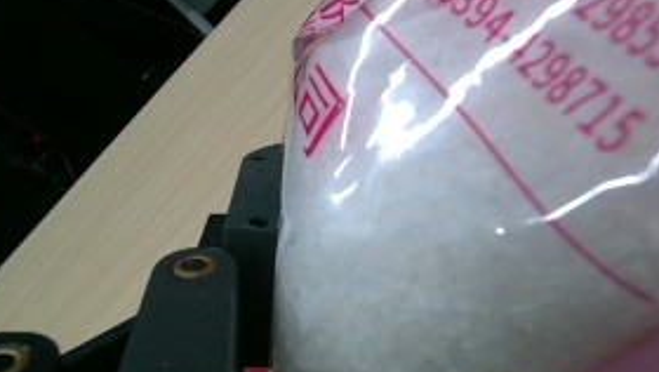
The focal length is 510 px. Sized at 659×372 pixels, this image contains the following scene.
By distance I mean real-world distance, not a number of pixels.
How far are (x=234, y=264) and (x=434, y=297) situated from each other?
0.103 feet

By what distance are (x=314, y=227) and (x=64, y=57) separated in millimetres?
1814

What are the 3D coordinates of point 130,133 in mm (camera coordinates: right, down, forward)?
(-185, -49, 470)

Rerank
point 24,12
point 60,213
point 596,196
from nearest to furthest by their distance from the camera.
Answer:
point 596,196, point 60,213, point 24,12

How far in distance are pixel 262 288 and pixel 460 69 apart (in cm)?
4.8

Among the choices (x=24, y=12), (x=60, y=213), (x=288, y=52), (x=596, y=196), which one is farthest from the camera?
(x=24, y=12)

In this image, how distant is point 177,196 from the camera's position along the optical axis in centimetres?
35.4

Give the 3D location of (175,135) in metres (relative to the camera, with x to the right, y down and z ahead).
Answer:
(-0.124, -0.041, 0.408)

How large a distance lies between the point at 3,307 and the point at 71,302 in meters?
0.120

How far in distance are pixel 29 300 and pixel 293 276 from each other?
1.382ft

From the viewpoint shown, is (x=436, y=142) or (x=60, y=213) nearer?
(x=436, y=142)

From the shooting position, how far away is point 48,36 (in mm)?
1597

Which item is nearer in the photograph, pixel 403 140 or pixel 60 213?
pixel 403 140

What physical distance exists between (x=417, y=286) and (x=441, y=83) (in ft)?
0.083

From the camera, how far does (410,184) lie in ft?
0.211

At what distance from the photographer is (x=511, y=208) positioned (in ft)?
0.188

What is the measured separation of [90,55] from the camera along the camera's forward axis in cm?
166.3

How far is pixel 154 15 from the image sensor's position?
5.630ft

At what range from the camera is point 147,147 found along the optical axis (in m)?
0.429

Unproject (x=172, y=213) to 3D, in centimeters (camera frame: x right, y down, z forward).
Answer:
(-10.7, 1.9, 34.7)

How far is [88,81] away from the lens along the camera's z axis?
1640mm

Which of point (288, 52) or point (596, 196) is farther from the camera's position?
point (288, 52)

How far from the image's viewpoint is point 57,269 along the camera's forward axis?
41.0 cm
